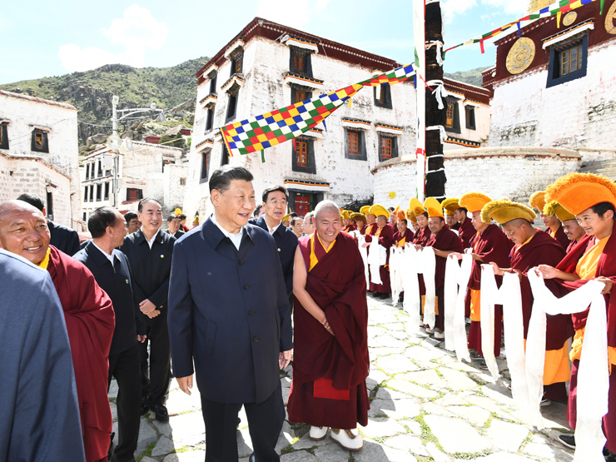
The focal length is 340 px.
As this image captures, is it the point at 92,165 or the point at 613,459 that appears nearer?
the point at 613,459

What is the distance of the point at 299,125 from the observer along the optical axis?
27.5ft

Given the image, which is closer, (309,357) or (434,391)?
(309,357)

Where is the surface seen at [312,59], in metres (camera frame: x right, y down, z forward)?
(0.25, -8.88, 17.44)

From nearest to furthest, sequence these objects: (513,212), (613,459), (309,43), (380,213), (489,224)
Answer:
(613,459)
(513,212)
(489,224)
(380,213)
(309,43)

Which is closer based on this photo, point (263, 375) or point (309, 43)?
point (263, 375)

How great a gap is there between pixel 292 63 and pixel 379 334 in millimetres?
15537

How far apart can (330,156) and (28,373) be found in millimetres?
17704

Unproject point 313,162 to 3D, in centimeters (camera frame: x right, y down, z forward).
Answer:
(30, -355, 1750)

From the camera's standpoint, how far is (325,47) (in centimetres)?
1763

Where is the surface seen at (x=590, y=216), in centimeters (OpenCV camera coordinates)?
(207, -10, 243)

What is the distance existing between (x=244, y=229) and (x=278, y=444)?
1.86 metres

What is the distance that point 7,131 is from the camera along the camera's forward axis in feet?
61.6

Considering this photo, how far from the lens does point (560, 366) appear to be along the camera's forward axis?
316cm

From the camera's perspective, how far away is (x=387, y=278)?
776cm

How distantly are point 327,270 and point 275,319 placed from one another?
79 cm

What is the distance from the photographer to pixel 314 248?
2.88 meters

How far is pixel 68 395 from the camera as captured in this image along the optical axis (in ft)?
2.81

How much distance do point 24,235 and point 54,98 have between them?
66.4 meters

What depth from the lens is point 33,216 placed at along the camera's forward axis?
166cm

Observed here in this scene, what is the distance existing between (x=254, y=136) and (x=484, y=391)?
7267 millimetres

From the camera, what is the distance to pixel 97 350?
1761 millimetres

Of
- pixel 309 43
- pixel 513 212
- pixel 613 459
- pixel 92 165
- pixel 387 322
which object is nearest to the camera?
pixel 613 459
